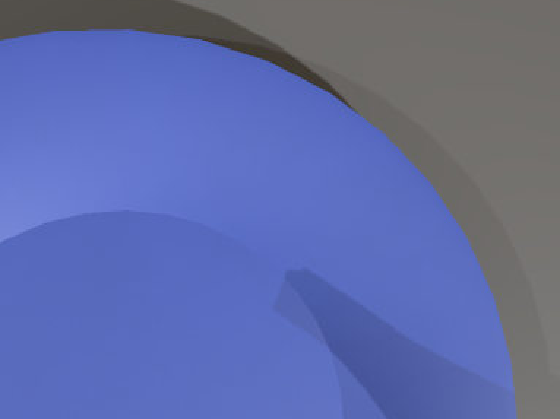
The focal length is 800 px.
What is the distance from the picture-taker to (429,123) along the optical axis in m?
0.19

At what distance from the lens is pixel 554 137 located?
7.52 inches

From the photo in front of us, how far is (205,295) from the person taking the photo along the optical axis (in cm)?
17.5

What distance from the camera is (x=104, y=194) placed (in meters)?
0.17

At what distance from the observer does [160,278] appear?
0.17 meters

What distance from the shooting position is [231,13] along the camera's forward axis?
18.3cm

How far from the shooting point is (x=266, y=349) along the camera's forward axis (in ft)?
0.58

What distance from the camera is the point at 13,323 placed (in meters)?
0.17

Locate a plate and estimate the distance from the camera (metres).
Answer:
(129, 298), 0.173 metres

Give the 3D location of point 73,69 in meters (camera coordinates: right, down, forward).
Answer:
(-0.041, -0.028, 0.165)
